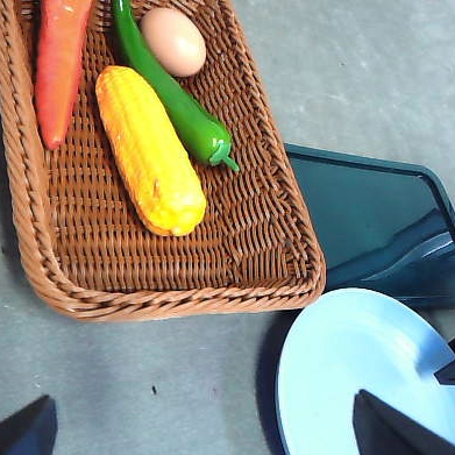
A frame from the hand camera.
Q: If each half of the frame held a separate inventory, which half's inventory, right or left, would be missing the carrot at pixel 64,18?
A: Right
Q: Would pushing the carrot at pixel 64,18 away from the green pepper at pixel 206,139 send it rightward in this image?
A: No
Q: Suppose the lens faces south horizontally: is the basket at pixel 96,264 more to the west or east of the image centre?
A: East
